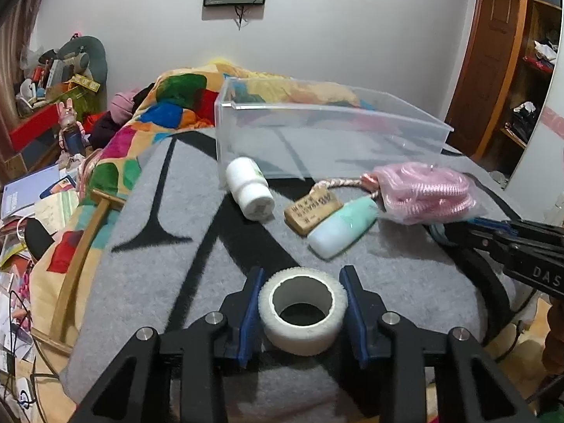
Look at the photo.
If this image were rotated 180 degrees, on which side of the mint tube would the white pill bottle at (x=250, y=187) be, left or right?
right

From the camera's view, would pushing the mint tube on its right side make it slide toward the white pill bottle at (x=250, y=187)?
yes

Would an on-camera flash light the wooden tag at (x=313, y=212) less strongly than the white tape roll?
yes

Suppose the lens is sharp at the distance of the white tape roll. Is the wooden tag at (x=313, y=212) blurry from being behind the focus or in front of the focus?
behind the focus

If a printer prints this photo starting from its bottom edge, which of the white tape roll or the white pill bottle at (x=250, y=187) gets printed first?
the white tape roll

